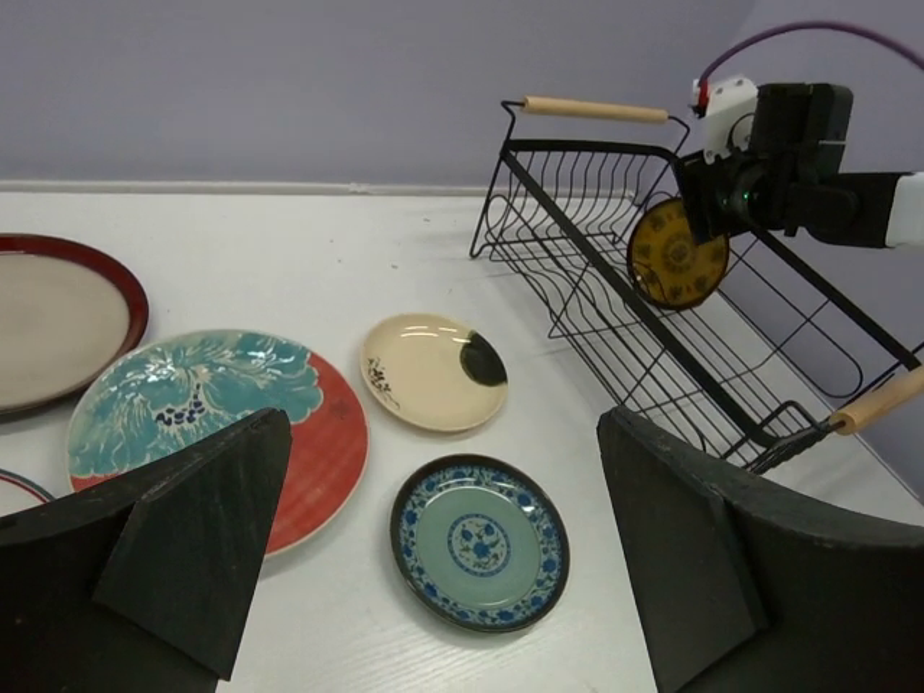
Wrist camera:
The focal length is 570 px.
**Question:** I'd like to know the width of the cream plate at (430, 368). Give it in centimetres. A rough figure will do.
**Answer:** 15 cm

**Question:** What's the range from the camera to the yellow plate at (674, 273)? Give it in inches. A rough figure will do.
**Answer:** 29 in

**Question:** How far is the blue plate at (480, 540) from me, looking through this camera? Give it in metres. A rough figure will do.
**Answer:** 0.46 m

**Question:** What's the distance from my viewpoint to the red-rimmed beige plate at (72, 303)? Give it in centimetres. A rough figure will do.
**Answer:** 48 cm

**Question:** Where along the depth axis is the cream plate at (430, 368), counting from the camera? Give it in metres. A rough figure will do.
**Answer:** 0.57 m

